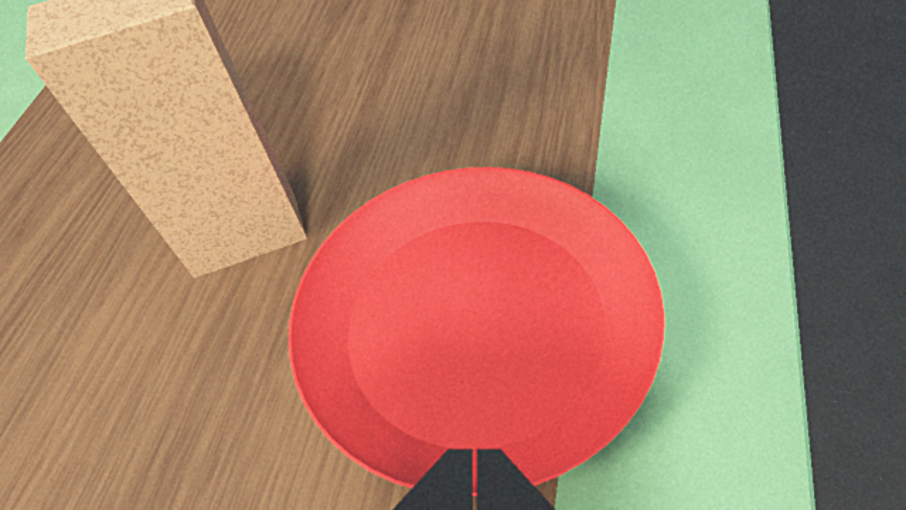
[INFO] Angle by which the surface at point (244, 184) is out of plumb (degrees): 0°
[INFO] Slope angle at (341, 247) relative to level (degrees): 38°
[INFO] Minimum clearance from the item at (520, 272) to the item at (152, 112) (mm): 21 mm
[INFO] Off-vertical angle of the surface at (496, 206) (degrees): 61°
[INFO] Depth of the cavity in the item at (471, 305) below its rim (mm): 14 mm
